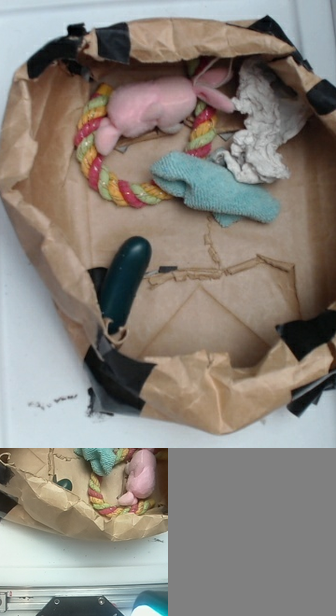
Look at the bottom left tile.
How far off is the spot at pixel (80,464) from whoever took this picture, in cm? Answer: Roughly 26.1 centimetres.
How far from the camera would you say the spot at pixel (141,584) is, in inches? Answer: Roughly 10.6 inches.
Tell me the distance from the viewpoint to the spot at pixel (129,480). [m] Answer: Roughly 0.249 metres.
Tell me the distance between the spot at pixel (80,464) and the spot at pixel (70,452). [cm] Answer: Roughly 2.1 centimetres.
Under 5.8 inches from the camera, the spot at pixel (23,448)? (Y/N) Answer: N.
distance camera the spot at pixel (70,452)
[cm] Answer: Roughly 26.0 centimetres.
